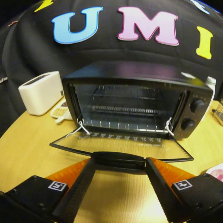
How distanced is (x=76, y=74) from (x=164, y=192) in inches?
10.25

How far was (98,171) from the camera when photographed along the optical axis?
219 millimetres

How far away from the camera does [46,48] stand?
485 mm

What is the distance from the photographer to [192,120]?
21.5cm

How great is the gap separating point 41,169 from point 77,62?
0.613 m

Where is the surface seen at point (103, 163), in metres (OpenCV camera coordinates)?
(-0.012, 0.083, 0.138)

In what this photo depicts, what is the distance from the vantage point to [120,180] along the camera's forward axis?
0.197 metres

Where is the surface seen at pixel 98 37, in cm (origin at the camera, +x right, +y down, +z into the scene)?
(-8.4, -46.5, 46.8)

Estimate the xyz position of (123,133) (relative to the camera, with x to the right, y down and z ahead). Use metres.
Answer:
(0.035, 0.072, 0.311)

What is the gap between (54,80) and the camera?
0.421 metres

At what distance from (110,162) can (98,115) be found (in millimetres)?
207

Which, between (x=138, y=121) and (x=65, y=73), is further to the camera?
(x=65, y=73)

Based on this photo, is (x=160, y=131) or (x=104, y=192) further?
(x=160, y=131)

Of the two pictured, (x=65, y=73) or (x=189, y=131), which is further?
(x=65, y=73)

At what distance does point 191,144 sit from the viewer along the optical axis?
0.253m

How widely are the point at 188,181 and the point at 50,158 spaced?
1.017 ft

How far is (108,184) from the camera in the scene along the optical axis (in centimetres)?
18.9

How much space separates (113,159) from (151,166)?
0.167 ft

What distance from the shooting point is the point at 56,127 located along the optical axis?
347 millimetres

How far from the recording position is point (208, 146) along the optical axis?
229 millimetres

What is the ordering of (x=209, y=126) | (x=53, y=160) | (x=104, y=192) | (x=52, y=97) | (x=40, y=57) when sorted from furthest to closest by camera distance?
(x=40, y=57) > (x=52, y=97) > (x=209, y=126) > (x=53, y=160) > (x=104, y=192)

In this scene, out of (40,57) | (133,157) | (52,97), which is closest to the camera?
(133,157)

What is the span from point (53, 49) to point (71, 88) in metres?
0.539
